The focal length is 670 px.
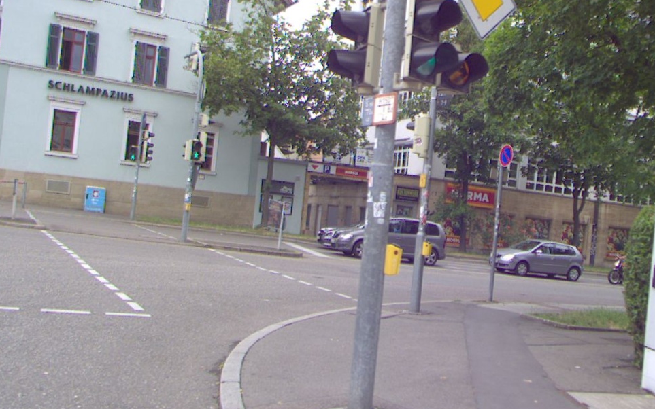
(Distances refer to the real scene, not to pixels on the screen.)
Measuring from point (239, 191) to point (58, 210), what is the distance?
27.1 ft

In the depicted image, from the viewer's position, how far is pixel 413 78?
4.27 metres

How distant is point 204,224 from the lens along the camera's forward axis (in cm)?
2970

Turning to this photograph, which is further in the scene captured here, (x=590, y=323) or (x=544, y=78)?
(x=544, y=78)

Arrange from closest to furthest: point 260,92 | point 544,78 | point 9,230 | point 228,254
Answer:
point 544,78 < point 9,230 < point 228,254 < point 260,92

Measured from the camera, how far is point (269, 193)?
30.3m

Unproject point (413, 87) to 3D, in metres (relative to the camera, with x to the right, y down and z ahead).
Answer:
(0.57, -0.73, 4.36)

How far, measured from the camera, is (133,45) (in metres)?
31.9

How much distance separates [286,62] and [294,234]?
936 cm

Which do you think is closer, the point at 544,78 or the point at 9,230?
the point at 544,78

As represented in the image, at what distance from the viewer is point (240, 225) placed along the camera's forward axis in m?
33.9

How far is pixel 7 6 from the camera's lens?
30.0m

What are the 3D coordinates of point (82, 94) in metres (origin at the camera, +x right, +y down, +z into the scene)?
(-10.80, -4.70, 31.18)

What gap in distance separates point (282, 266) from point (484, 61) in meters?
12.9

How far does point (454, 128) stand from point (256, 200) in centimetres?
1053

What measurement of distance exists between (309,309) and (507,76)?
894cm

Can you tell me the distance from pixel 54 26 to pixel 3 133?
4979mm

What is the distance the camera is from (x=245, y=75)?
96.1 ft

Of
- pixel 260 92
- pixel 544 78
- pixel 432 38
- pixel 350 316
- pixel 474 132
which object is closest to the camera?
pixel 432 38

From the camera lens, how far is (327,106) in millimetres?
32232

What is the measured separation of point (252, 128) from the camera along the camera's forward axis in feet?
112

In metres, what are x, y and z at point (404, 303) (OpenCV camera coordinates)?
(1.36, 1.66, 11.61)

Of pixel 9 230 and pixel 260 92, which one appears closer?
pixel 9 230
